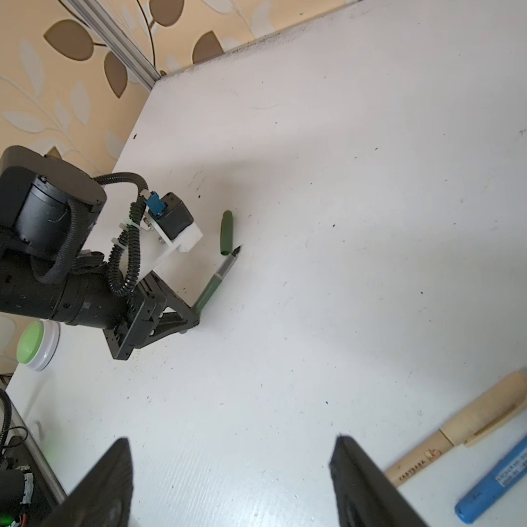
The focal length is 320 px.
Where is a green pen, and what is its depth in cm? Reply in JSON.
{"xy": [220, 274], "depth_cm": 38.3}
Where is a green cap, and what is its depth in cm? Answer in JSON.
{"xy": [31, 338], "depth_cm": 55.7}
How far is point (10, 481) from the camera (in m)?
0.419
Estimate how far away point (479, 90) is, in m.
0.286
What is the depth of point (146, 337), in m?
0.304
